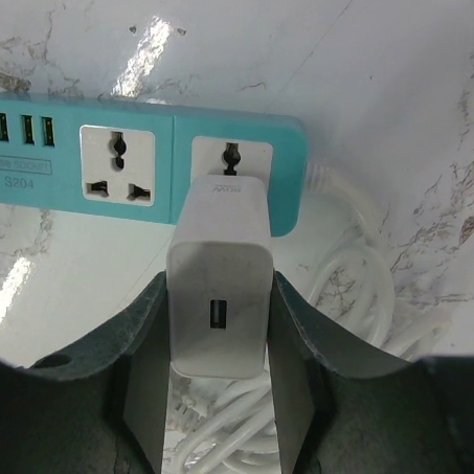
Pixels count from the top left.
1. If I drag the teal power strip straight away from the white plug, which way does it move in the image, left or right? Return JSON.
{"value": "left"}
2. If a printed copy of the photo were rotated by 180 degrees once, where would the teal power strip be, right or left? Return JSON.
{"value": "right"}
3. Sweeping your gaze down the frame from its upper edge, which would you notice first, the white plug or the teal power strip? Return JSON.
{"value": "the teal power strip"}
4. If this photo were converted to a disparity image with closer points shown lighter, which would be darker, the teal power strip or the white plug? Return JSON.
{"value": "the teal power strip"}
